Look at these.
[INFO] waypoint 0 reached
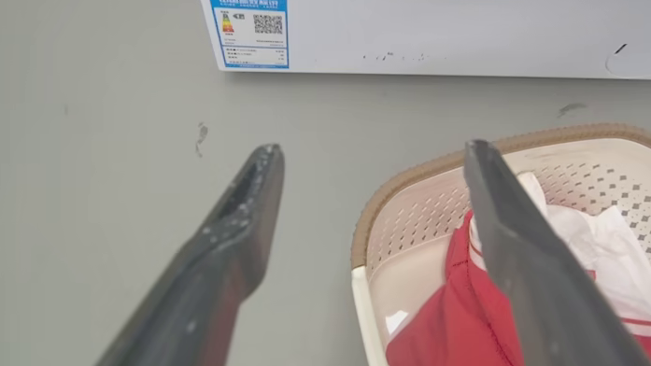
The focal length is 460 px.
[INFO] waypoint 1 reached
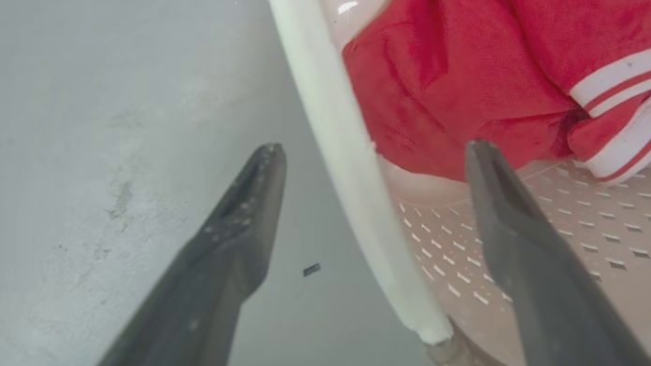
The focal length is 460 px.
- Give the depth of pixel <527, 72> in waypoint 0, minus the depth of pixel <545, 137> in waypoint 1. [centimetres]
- 28.5 cm.
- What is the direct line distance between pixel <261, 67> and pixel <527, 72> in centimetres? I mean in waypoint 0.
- 32.0 cm.
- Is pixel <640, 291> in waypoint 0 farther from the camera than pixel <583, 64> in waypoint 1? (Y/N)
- Y.
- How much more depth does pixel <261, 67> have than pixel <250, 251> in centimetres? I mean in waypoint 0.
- 43.9 cm.
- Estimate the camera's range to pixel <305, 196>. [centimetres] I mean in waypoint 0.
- 49.7 cm.
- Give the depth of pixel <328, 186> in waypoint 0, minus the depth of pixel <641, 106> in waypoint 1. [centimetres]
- 29.0 cm.
